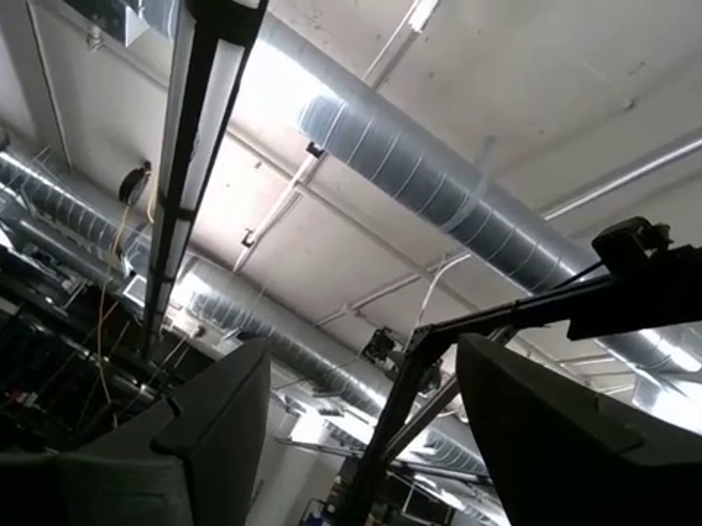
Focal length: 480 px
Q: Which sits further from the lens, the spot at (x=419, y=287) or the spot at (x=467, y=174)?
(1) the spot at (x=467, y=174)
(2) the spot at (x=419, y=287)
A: 2
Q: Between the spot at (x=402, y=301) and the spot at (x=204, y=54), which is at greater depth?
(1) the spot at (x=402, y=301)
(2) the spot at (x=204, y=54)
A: 1
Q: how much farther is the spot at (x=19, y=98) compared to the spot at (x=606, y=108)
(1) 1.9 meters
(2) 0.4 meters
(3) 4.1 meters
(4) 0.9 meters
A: 1
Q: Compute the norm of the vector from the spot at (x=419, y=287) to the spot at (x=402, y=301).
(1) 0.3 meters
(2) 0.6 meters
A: 1
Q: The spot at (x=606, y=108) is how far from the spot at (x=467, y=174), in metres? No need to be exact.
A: 0.6 meters
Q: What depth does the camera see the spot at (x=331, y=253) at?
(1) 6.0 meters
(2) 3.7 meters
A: 2
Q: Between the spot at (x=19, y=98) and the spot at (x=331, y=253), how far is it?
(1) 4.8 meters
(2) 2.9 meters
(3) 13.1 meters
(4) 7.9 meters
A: 2
